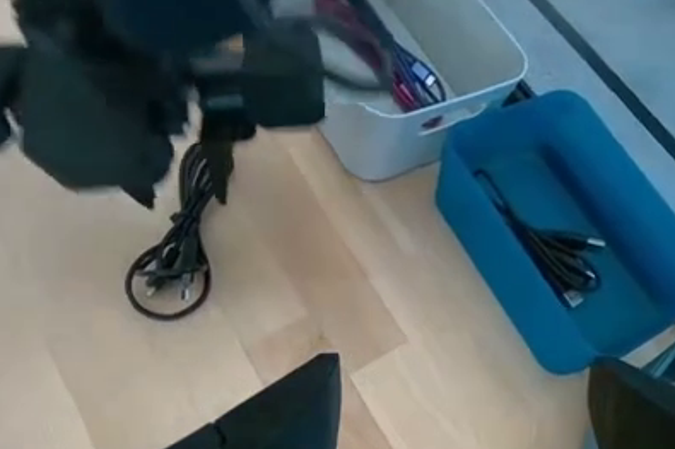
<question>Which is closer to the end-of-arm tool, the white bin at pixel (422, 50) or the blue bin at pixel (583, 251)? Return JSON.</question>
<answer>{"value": "blue bin"}</answer>
